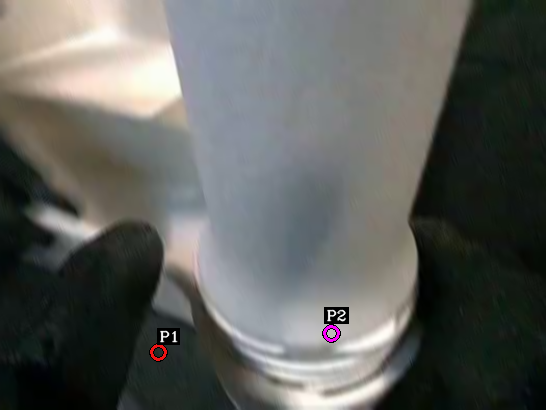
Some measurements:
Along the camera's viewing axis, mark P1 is 156 mm out.
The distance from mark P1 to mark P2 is 103 mm.
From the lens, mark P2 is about 76 mm away.
